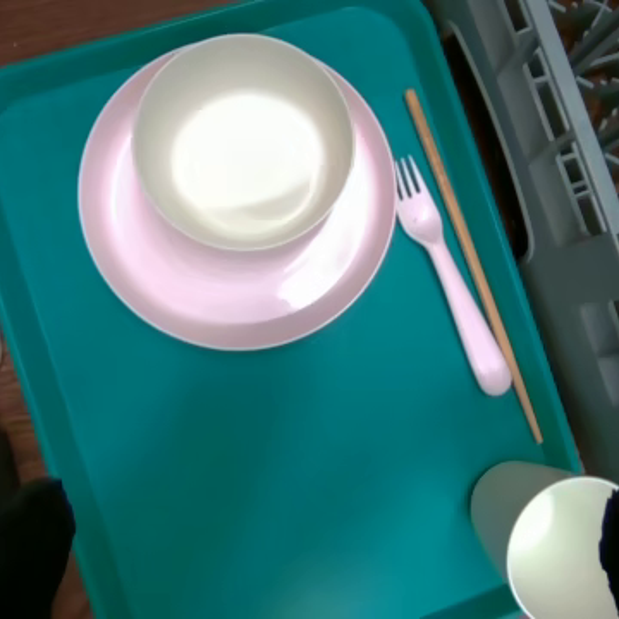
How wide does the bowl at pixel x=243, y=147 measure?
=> 12.6 centimetres
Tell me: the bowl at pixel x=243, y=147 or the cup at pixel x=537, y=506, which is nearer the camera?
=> The cup
